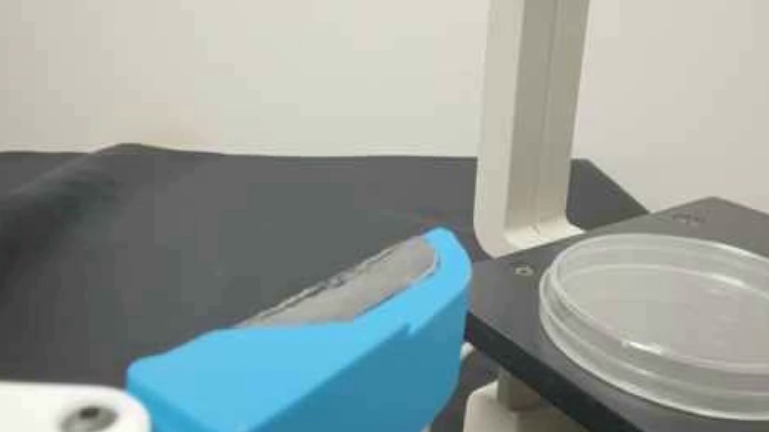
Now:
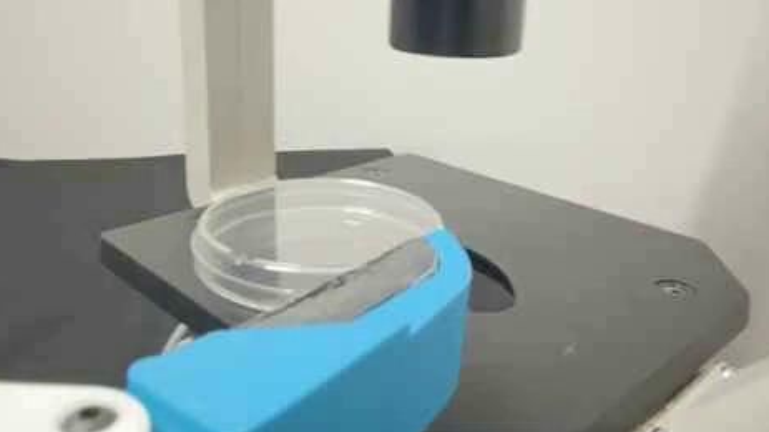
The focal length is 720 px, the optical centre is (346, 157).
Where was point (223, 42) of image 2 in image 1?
[532, 74]
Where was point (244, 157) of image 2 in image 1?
[538, 196]
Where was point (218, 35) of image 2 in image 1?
[528, 67]
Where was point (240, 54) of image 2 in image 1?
[547, 87]
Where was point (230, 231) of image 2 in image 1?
[581, 298]
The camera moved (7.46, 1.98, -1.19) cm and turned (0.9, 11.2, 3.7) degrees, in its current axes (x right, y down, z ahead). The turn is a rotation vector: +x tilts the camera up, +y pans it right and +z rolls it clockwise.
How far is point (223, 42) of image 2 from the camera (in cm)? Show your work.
Same point in image 1: (532, 74)
Lens distortion: small
Without the rotation = (532, 74) rotated by (-0.9, -11.2, -3.7) degrees = (382, 81)
Parallax in x = 382 - 223 = 159 px
Pixels from centre = 382 - 346 = 36 px
Depth = (focal length * move right - pixels from centre * move ahead) / parallax = (720 * 7.46 - 36 * (-1.19)) / 159 = (5371.2 - (-42.84)) / 159 = 5414.04 / 159 = 34.1 cm
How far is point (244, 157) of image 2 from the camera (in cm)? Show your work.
Same point in image 1: (538, 196)
Lens distortion: small
Without the rotation = (538, 196) rotated by (-0.9, -11.2, -3.7) degrees = (396, 198)
Parallax in x = 396 - 244 = 152 px
Pixels from centre = 396 - 346 = 50 px
Depth = (focal length * move right - pixels from centre * move ahead) / parallax = (720 * 7.46 - 50 * (-1.19)) / 152 = (5371.2 - (-59.5)) / 152 = 5430.7 / 152 = 35.7 cm
